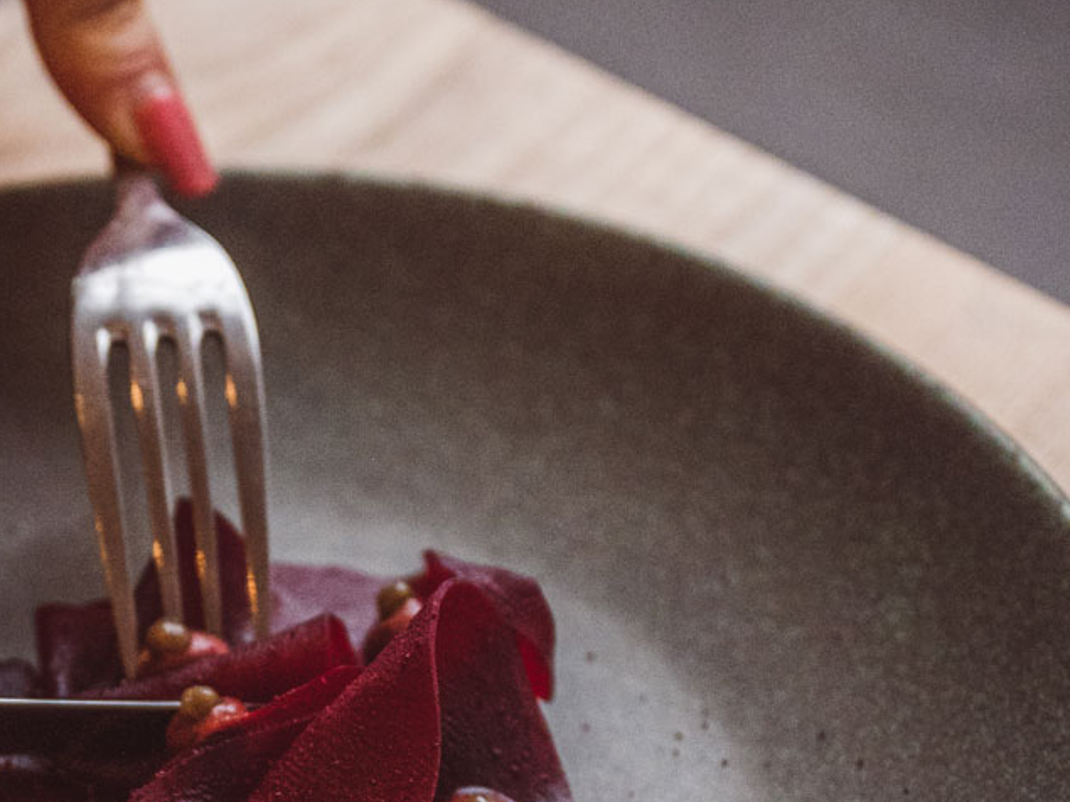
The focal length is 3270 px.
<question>what depth is the sliced beetroot seen at 300,775 at</question>
<answer>Estimated at 0.42 m.</answer>
<question>Under 0.3 m from the camera, the fork seen at 165,401? Reply YES or NO.</question>
<answer>NO</answer>
<question>pixel 890,769 further than 0.33 m from cam
Reply YES or NO.</question>
<answer>YES</answer>
<question>depth of pixel 157,782</question>
<answer>0.43 m from the camera.</answer>
